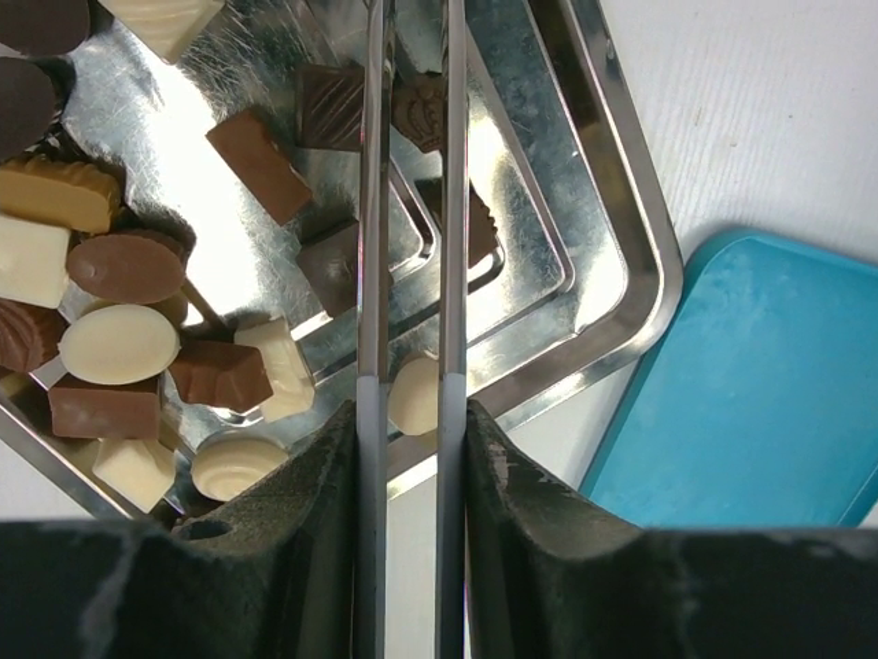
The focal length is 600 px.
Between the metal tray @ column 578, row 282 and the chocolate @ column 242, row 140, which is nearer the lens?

the chocolate

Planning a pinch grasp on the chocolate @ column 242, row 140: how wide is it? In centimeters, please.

1.5 centimeters

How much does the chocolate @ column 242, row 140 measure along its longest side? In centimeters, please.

3.4 centimeters

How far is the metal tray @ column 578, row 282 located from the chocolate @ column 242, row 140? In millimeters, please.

144 millimeters

